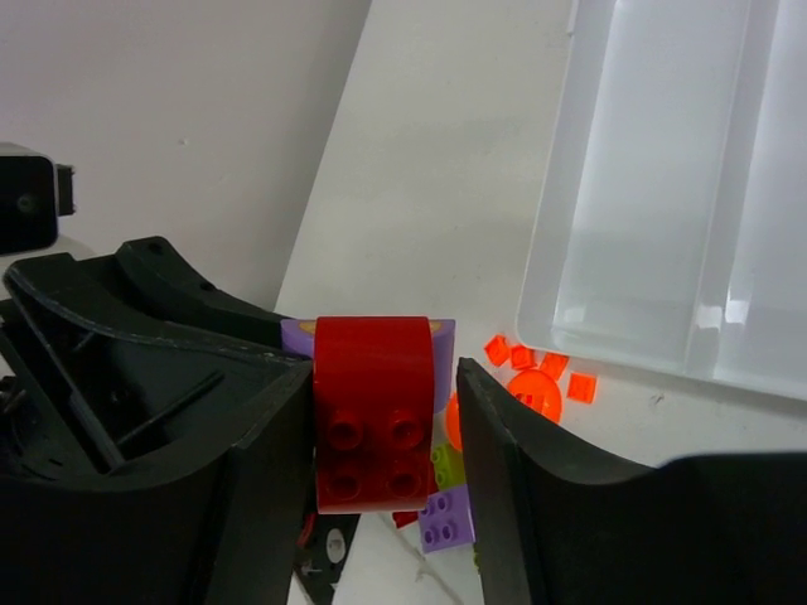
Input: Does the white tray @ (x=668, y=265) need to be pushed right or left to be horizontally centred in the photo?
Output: left
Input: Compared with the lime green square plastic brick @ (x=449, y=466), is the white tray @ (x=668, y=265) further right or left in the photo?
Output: right
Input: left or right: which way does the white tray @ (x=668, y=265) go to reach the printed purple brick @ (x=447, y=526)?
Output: left
